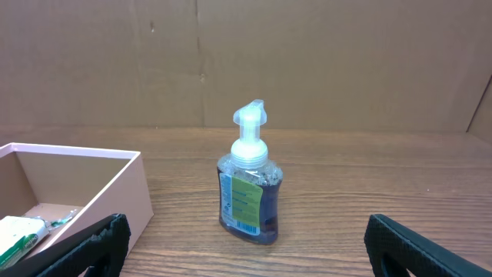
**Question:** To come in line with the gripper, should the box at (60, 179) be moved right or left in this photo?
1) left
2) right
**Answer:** 2

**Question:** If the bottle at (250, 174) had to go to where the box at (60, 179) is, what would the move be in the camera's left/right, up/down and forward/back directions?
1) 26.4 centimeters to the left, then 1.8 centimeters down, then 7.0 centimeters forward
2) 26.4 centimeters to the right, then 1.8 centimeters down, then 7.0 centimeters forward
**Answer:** 1

